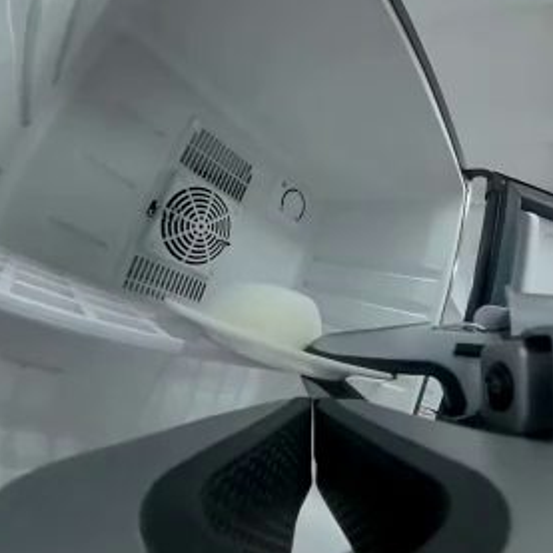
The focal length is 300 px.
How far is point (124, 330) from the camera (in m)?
0.108
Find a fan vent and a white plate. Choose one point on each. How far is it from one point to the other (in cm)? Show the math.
Fan vent: pixel (198, 218), depth ≈ 30.1 cm
White plate: pixel (326, 370), depth ≈ 16.4 cm
Offset in the image plane ≈ 15.8 cm
Depth offset = 30.1 - 16.4 = 13.7 cm
Total distance = sqrt(offset in the image plane^2 + depth offset^2) = sqrt(15.8^2 + 13.7^2) = 20.9 cm
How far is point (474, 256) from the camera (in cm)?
31.1
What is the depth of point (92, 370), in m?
0.237
